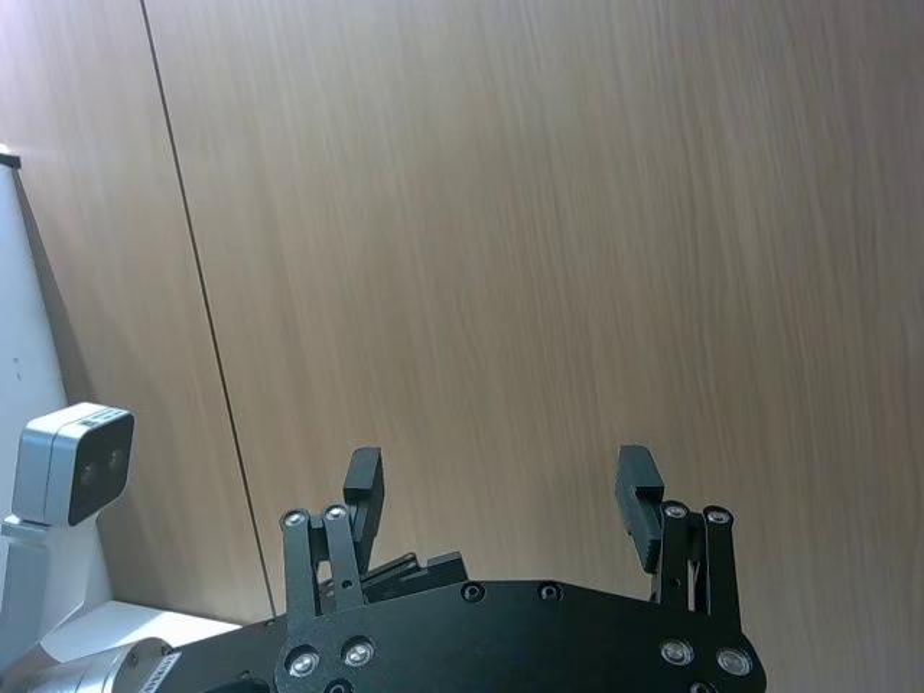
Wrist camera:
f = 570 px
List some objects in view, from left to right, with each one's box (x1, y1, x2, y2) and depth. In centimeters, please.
1. white panel: [0, 166, 110, 606]; 81.3 cm
2. silver camera: [12, 403, 134, 527]; 21.9 cm

